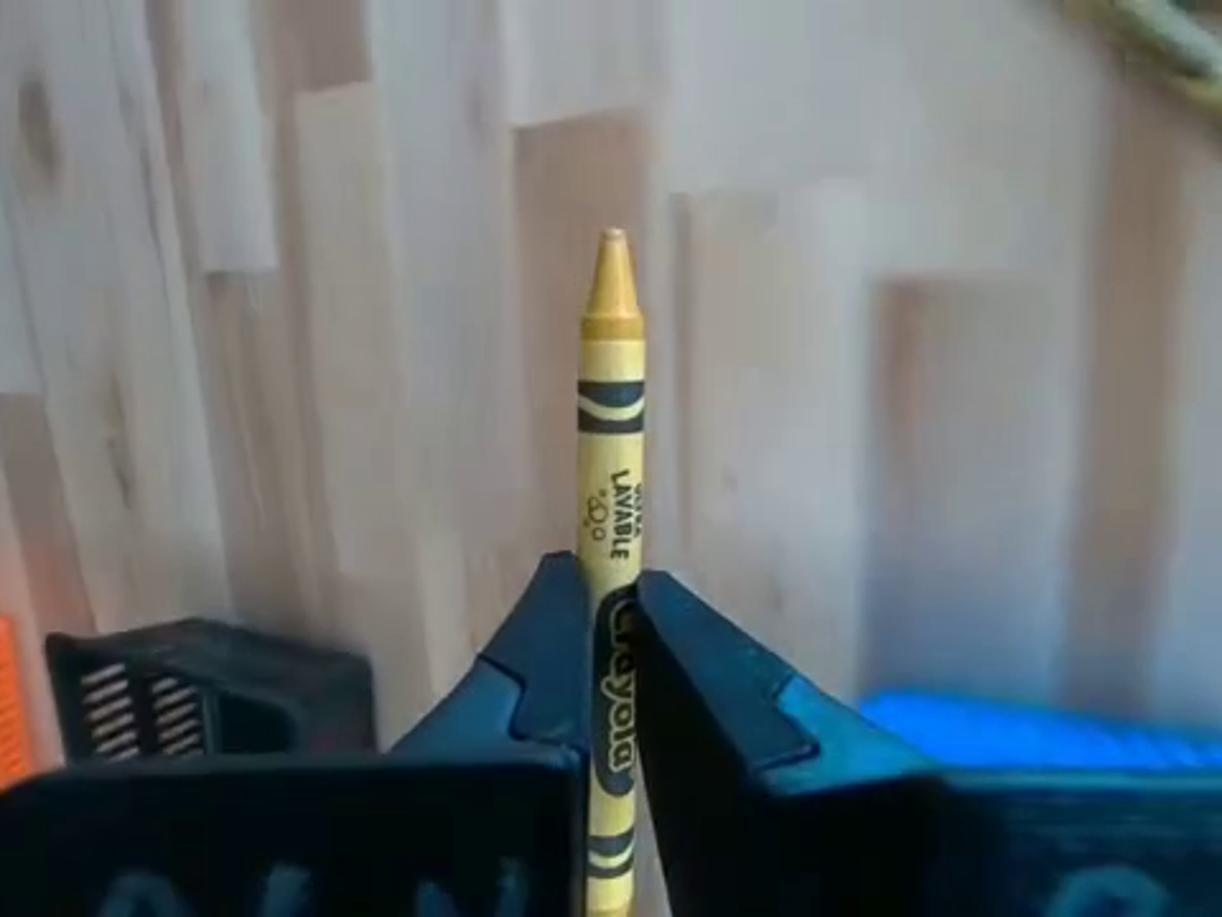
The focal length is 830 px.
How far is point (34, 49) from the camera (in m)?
0.29
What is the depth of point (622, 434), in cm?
9.5
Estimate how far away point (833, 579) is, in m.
0.21
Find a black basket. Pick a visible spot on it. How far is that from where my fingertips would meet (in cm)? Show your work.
Where the fingertips would meet: at (630, 602), depth ≈ 10.9 cm
Black basket: at (182, 689), depth ≈ 27.5 cm
Ahead = object depth − fingertip depth = 27.5 − 10.9 = 16.6 cm
Right of the fingertips ≈ -13.3 cm
Down from the fingertips ≈ 5.8 cm
Total distance = √(ahead² + right² + down²) = √(16.6² + (-13.3)² + 5.8²) = 22.0 cm
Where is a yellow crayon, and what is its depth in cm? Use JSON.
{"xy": [612, 327], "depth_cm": 9.4}
